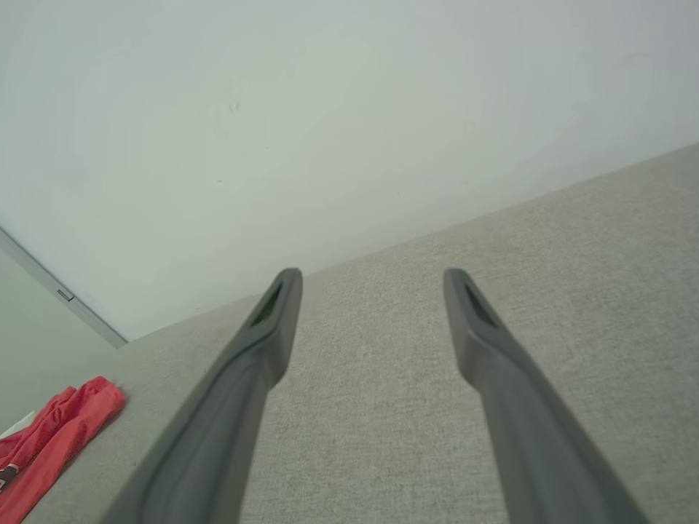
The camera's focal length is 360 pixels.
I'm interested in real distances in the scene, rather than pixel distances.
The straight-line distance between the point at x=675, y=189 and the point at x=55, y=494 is 685 millimetres.
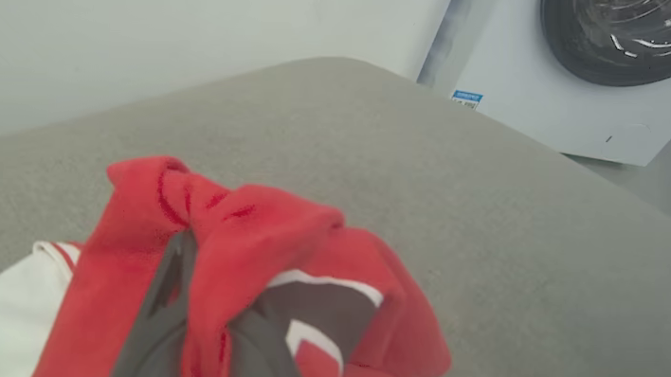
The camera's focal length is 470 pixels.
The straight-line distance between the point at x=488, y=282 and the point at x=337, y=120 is 210 millimetres.
